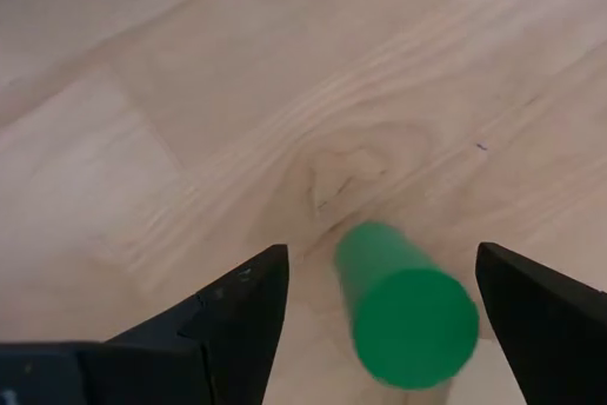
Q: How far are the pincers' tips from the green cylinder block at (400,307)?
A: Approx. 2.1 cm.
